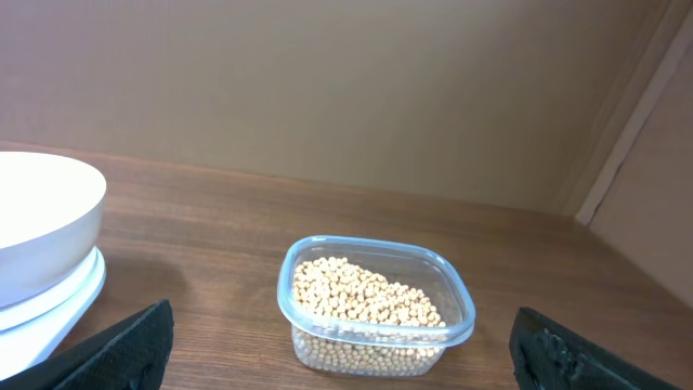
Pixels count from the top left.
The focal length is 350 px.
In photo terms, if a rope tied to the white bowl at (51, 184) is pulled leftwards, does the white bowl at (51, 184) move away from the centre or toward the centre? away from the centre
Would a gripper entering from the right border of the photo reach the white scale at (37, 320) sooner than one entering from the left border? no
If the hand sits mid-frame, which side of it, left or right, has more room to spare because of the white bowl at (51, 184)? right
